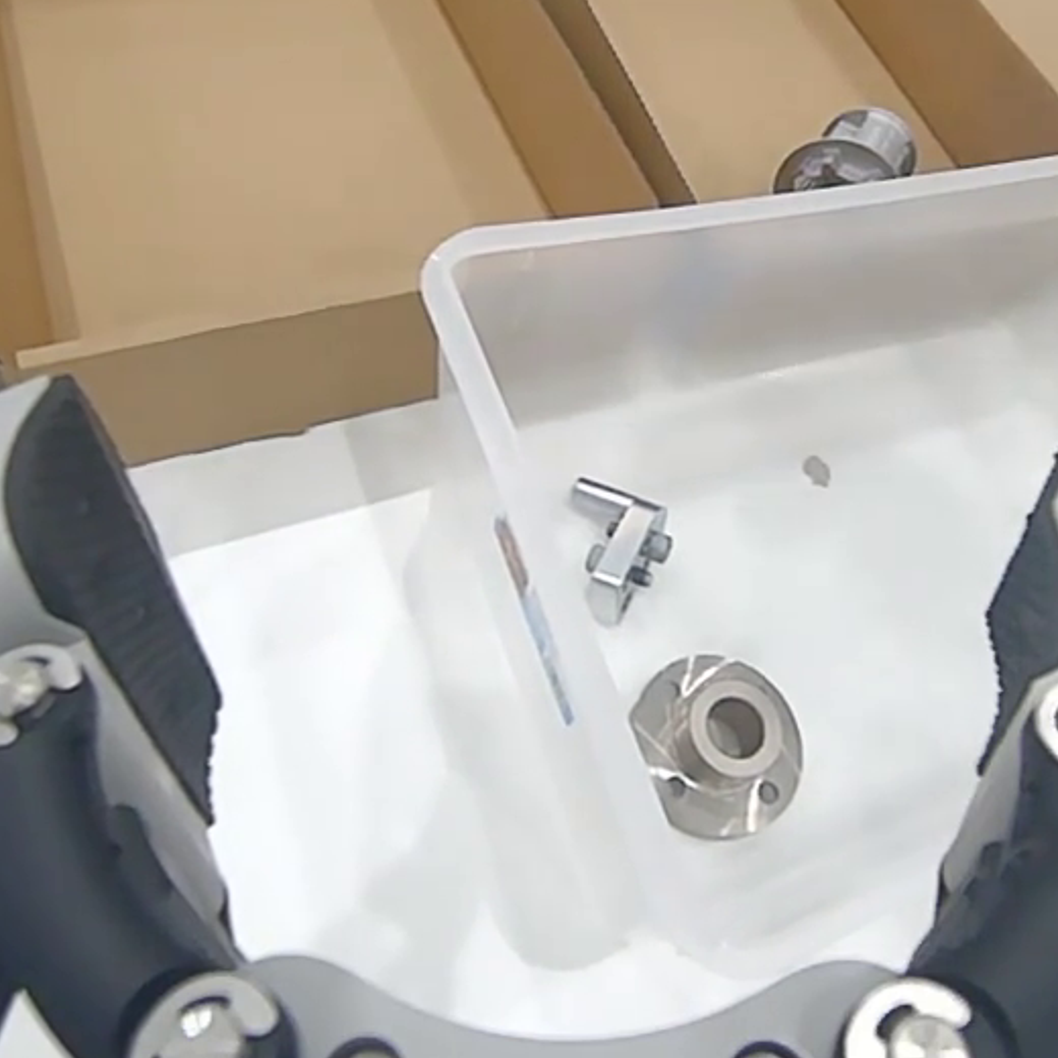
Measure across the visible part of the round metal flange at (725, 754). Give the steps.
Physical size ≈ 5.6 cm
Edge pixels: (686, 657), (756, 831)
Size in the image = √((756 - 686)² + (831 - 657)²) = 188 px
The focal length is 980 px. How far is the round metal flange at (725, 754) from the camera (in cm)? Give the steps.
Distance from the camera = focal length × physical size / size in the image = 980 × 5.6 / 188 = 29.2 cm
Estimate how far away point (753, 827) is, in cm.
29.9
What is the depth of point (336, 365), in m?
0.33
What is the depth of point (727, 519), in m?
0.36
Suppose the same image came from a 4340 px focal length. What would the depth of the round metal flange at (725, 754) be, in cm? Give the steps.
Distance from the camera = focal length × physical size / size in the image = 4340 × 5.6 / 188 = 129.3 cm
